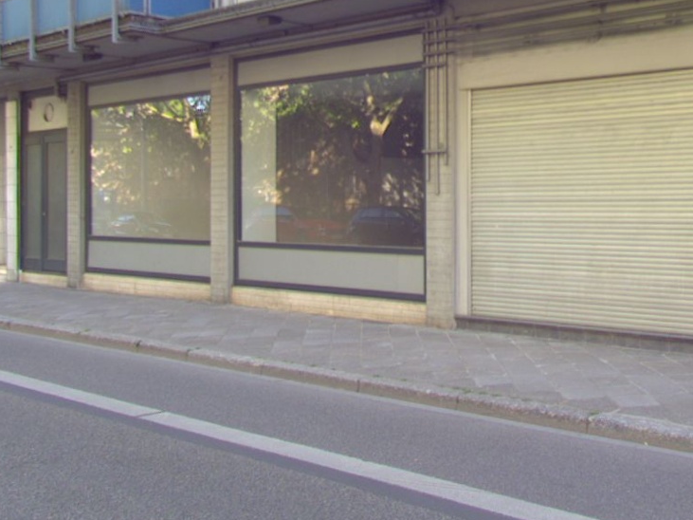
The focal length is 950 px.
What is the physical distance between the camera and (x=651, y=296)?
28.9ft

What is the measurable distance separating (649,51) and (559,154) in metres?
1.37

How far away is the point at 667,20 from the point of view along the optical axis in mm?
8438

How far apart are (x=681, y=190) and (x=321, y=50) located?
5.11 metres

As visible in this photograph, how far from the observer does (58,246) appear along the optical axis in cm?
1675

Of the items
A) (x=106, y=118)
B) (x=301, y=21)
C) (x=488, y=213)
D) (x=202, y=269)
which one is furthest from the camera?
(x=106, y=118)

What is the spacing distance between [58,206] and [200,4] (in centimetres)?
537

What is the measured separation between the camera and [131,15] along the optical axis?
12335 mm

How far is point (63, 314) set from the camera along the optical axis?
13.2m

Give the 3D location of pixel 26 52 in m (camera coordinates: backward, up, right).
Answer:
(-14.27, 3.01, -4.75)

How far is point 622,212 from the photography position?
29.5ft

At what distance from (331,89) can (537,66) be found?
4.08 m

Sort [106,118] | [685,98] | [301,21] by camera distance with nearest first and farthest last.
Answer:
[685,98]
[301,21]
[106,118]

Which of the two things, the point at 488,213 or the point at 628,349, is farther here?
the point at 488,213

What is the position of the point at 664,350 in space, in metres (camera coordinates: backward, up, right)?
(-8.70, -0.82, 2.96)

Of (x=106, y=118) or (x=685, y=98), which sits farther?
(x=106, y=118)

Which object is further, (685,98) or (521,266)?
(521,266)

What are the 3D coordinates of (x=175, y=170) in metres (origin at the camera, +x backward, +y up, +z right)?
(-17.33, 1.59, -3.06)

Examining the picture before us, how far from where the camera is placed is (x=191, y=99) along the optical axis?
13.9 m

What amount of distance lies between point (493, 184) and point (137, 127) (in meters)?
8.64

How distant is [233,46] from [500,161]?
15.3 ft

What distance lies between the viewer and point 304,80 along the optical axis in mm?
12101

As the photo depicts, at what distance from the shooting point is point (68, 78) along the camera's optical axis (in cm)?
1607
